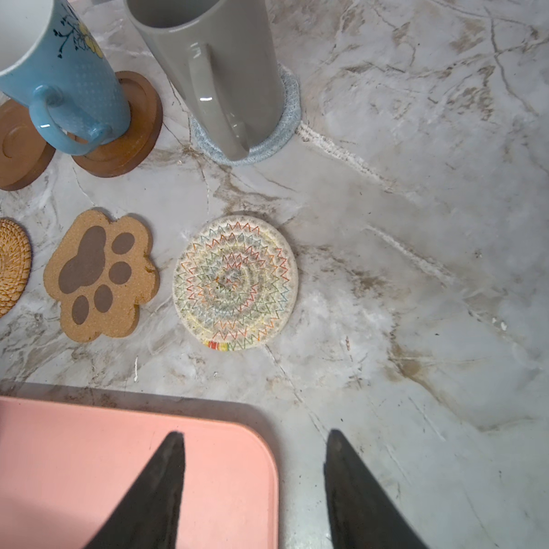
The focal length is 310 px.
**Question:** From the camera's view, the flowered blue mug located at (34,48) is not on which side of the tall dark grey mug located at (207,39): left or right?
**Answer:** Right

**Question:** To slide the flowered blue mug located at (34,48) toward the tall dark grey mug located at (207,39), which way should I push it, right or left, from the camera's view?
**Answer:** Right

**Question:** Suppose the arm on whichever side of the frame is closer handles the back-corner brown wooden disc coaster located at (15,155). Is that the left-side arm?
**Answer:** Yes

**Question:** Is less or more of the back-corner brown wooden disc coaster located at (15,155) found on the photo's left half than on its right half?
**Answer:** More

